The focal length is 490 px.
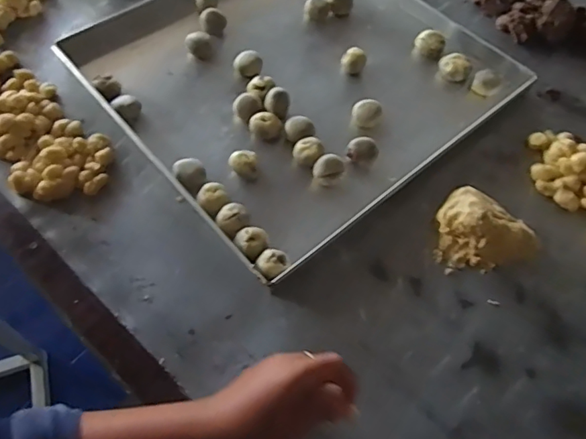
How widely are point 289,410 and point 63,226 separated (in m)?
0.363

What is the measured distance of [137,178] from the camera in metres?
0.625

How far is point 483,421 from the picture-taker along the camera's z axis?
1.632 ft

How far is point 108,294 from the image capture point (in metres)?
0.549

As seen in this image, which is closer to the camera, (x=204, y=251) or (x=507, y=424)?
(x=507, y=424)

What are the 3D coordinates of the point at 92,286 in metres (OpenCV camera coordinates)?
(-0.223, 0.075, 0.549)

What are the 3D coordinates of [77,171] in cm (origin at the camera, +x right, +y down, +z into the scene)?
(-26.9, -6.0, 61.5)

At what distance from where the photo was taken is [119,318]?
21.13 inches

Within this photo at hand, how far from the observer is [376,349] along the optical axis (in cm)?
52.8

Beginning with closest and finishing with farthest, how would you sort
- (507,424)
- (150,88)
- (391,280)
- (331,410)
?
1. (331,410)
2. (507,424)
3. (391,280)
4. (150,88)

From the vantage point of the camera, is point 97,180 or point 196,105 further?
point 196,105

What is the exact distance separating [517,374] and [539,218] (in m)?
0.210

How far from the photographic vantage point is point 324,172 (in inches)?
24.84

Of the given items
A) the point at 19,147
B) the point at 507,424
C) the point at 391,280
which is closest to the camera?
the point at 507,424

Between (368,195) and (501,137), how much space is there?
209 mm

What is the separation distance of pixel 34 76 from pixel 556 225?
739mm

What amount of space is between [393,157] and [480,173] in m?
0.115

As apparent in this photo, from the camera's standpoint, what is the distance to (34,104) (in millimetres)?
663

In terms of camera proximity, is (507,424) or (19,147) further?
(19,147)

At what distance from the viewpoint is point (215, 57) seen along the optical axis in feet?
2.523

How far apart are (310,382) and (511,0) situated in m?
0.719

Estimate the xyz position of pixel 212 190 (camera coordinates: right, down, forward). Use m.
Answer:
(-0.099, -0.035, 0.605)

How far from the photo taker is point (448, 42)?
0.795 m
